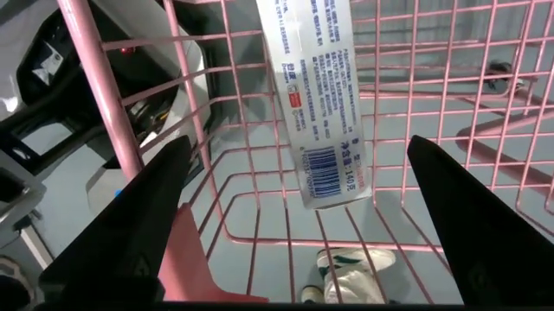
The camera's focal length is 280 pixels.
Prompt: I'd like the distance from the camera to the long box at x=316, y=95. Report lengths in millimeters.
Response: 144 millimeters

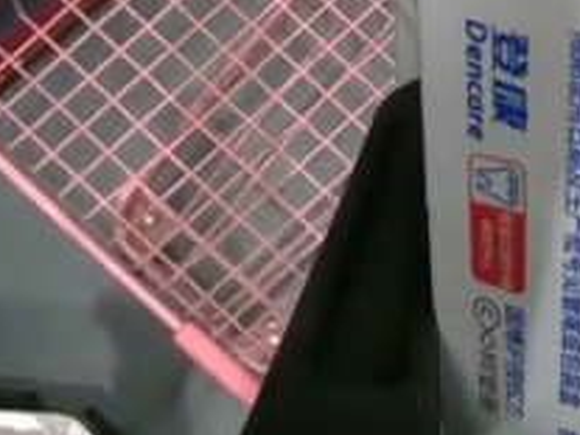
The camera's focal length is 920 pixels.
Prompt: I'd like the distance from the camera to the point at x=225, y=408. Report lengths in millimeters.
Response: 1229 millimeters

